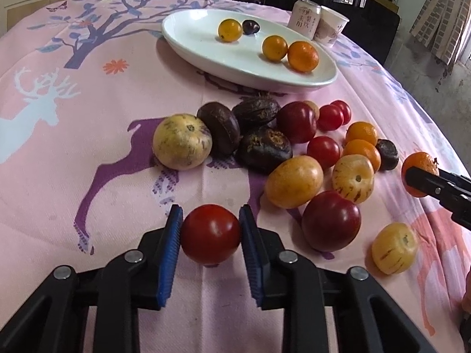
> 0.01 m: is the red tomato seen at 210,236 wider than that? (yes/no)
Yes.
> Could you estimate how far the white plate is from the camera? I need it in meters. Just the number.
0.332
> which one closer to camera, the red tomato seen at 210,236 or the paper cup?
red tomato
> Work out whether the pink cloth or the drink can is the more distant one.
drink can
> Please give distance of the paper cup seen at 332,22 from the white plate seen at 190,31. I need it in meters. Just the number.
0.329
